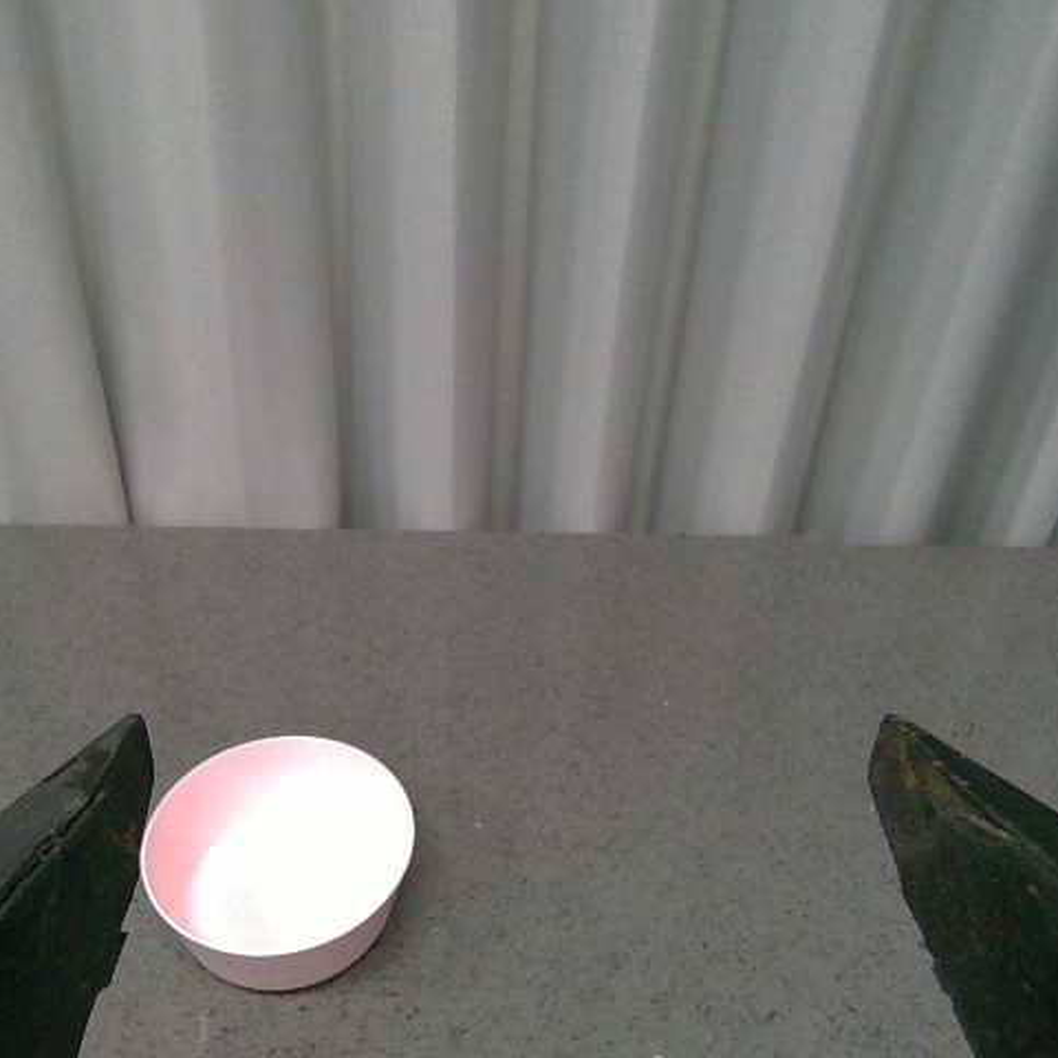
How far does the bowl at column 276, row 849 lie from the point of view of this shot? about 44.1 centimetres
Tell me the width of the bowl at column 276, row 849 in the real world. about 11.7 centimetres
